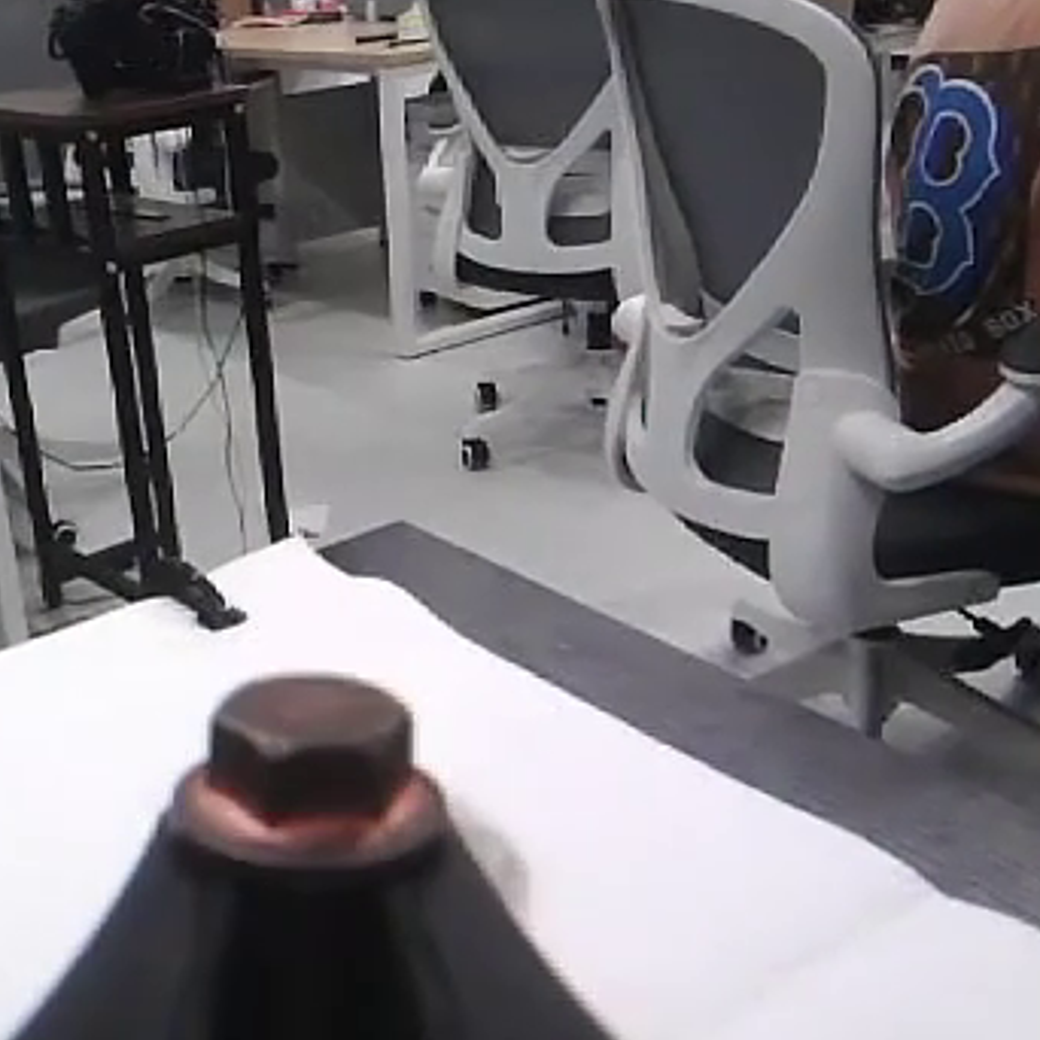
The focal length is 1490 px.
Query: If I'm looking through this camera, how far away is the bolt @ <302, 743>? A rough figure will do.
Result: 10 cm
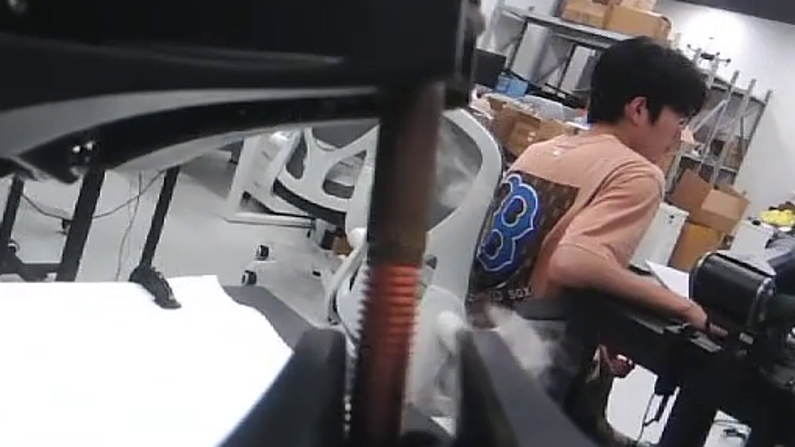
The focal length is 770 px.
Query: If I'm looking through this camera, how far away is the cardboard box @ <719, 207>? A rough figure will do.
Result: 659 cm
